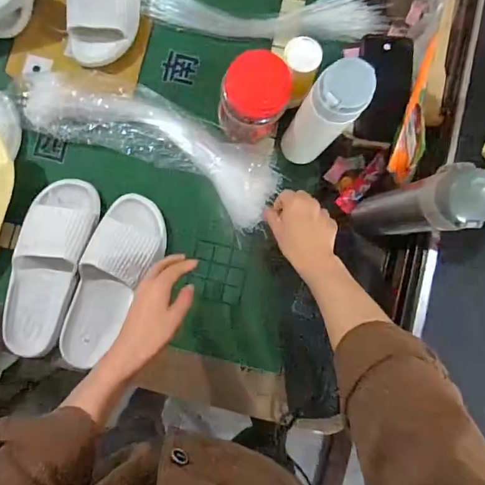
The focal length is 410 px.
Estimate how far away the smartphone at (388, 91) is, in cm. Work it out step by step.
Edge pixels: (388, 37), (381, 143)
Physical span across the view ≈ 16.5 cm
Span in the image = √((388 - 381)² + (143 - 37)²) = 106 px
Distance = focal length · physical span / span in the image = 410 · 16.5 / 106 = 63.8 cm
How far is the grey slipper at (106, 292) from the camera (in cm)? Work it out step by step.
Edge pixels: (153, 202), (61, 358)
Physical span across the view ≈ 26.9 cm
Span in the image = √((153 - 61)² + (358 - 202)²) = 181 px
Distance = focal length · physical span / span in the image = 410 · 26.9 / 181 = 60.9 cm
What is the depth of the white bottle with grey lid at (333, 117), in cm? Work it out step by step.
Edge pixels: (368, 62), (287, 160)
Physical span across the view ≈ 16.9 cm
Span in the image = √((368 - 287)² + (160 - 62)²) = 127 px
Distance = focal length · physical span / span in the image = 410 · 16.9 / 127 = 54.6 cm
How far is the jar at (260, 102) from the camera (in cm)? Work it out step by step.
Edge pixels: (254, 49), (254, 144)
Physical span across the view ≈ 13.5 cm
Span in the image = 144 - 49 = 95 px
Distance = focal length · physical span / span in the image = 410 · 13.5 / 95 = 58.3 cm
